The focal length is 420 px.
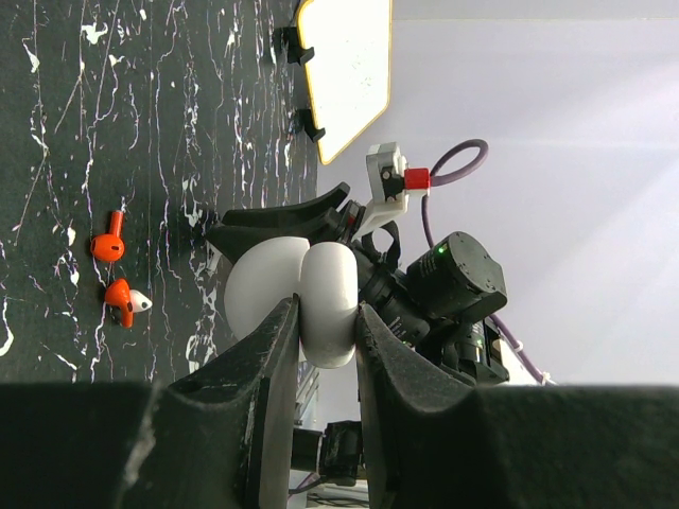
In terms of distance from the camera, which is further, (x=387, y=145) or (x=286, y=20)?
(x=286, y=20)

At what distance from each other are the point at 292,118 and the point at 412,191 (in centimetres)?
38.8

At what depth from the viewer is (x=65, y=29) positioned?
0.667ft

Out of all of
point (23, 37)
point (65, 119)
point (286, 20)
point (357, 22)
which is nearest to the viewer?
point (23, 37)

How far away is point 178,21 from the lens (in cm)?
30.6

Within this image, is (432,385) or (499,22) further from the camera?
(499,22)

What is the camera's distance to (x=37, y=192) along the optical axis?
0.631 ft

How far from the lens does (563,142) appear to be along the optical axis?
2.654ft

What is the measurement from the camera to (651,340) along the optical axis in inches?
31.45

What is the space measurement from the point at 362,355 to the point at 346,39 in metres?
0.637

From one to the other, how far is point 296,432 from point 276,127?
45.7 centimetres

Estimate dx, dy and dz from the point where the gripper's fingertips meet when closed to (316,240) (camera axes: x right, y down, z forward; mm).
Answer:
(-10, -33, 182)

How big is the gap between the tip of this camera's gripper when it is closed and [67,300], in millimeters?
150

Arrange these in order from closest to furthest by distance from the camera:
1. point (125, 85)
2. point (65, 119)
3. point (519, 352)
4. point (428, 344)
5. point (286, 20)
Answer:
point (65, 119) < point (125, 85) < point (428, 344) < point (519, 352) < point (286, 20)

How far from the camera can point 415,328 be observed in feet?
1.191

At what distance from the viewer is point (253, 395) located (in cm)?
6.9

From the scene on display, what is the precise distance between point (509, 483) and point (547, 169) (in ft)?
2.989

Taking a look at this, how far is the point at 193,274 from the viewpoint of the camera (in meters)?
0.349

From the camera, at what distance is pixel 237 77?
0.421m

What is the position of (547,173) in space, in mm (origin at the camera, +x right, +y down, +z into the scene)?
(428, -167, 818)

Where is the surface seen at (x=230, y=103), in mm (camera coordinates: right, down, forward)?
(-100, -152, 409)

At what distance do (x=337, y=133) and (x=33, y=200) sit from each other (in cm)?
61.2

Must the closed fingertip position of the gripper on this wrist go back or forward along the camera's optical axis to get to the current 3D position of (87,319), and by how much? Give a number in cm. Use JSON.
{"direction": "forward", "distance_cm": 7.9}

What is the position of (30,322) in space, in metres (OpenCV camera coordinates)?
(-0.141, 0.031, 0.192)

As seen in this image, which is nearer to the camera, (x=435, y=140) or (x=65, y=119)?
(x=65, y=119)

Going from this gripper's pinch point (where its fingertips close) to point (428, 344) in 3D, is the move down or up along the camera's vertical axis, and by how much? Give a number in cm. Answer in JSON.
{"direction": "down", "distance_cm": 5.9}

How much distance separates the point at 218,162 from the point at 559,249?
0.711m
